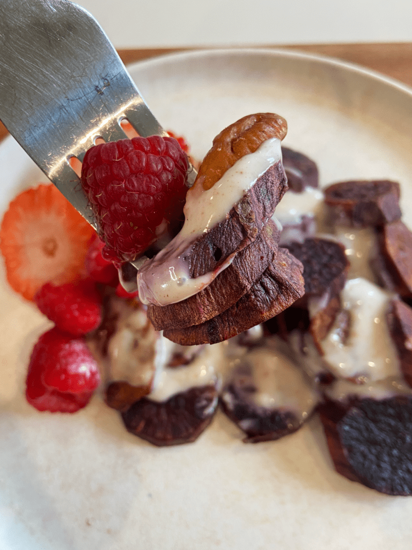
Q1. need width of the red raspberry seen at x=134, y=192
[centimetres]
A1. 2.0

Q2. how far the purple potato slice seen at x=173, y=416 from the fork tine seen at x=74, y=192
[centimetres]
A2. 6.7

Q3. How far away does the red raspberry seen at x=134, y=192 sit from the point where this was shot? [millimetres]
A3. 108

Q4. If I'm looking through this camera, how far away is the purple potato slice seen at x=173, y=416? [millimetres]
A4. 155

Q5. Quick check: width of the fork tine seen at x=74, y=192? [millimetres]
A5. 4

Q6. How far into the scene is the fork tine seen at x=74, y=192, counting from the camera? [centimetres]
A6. 12.0

